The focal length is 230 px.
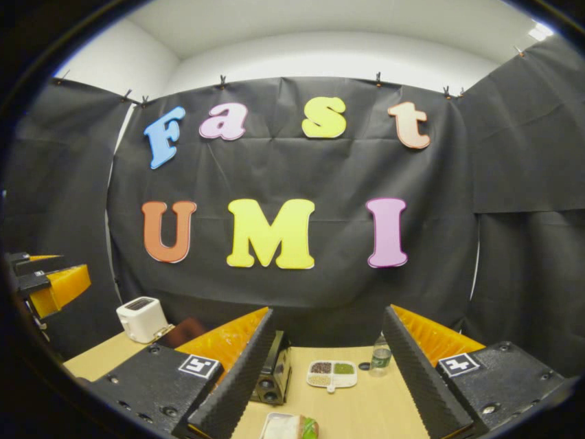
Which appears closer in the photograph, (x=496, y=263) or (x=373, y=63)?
(x=496, y=263)

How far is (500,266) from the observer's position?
56.4 cm

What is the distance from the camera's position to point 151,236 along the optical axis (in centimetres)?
86.7

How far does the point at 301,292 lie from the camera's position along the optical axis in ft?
2.771

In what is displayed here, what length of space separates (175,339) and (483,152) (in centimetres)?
141.8

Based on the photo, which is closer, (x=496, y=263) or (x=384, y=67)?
(x=496, y=263)

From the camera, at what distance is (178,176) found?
881 millimetres

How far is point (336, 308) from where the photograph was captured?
2.696 ft

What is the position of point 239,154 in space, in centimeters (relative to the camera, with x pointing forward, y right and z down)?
(88.4, -23.0, -31.1)

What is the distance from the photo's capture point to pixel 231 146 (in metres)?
0.893

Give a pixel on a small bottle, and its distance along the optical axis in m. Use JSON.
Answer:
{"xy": [380, 357], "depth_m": 0.494}

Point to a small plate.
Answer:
(269,435)

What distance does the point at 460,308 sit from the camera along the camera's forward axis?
73.1 centimetres

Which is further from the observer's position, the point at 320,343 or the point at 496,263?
the point at 320,343

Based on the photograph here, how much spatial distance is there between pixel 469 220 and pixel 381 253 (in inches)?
18.46

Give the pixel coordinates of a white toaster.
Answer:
(142, 319)

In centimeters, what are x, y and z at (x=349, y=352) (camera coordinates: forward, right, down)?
(67.5, 19.4, 57.7)

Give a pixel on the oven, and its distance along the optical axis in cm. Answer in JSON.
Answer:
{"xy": [276, 370], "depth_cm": 41.3}

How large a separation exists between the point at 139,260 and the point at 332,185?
0.990 meters

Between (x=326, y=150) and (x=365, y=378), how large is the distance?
3.208 feet

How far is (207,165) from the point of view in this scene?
88.0cm
